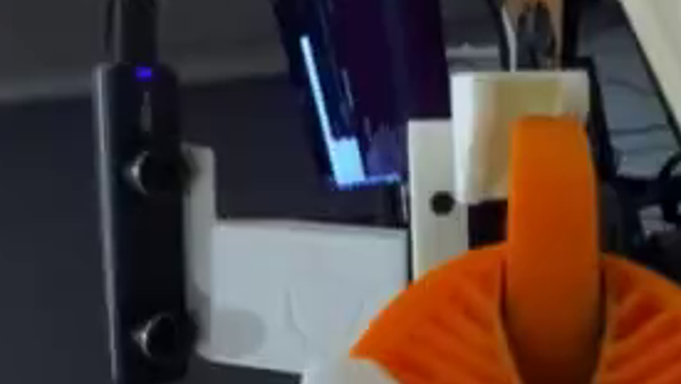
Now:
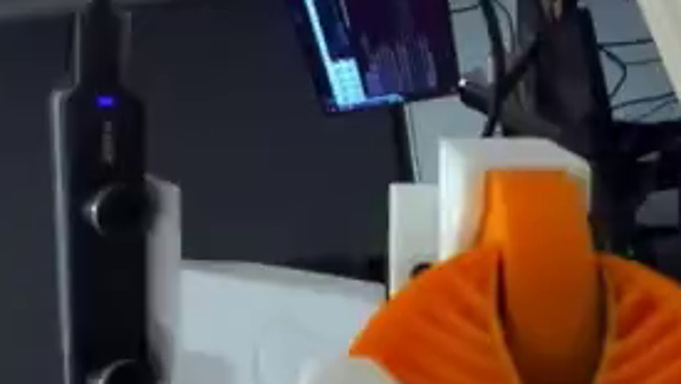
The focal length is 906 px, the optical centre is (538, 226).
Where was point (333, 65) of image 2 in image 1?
[334, 144]
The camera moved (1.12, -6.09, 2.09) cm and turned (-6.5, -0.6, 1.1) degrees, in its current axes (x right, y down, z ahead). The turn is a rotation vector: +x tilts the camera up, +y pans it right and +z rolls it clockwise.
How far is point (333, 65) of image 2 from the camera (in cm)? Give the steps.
In image 1: (334, 144)
Lens distortion: small
Without the rotation = (334, 144) rotated by (6.5, 0.6, -1.1) degrees = (338, 43)
Disparity in y = 43 − 65 = -22 px
Pixels from centre = 43 − 226 = -183 px
Depth = (focal length × move down − pixels from centre × move ahead) / disparity = (906 × (-6.09) − (-183) × 2.09) / (-22) = (-5517.54 − (-382.47)) / (-22) = -5135.07 / (-22) = 233.4 cm
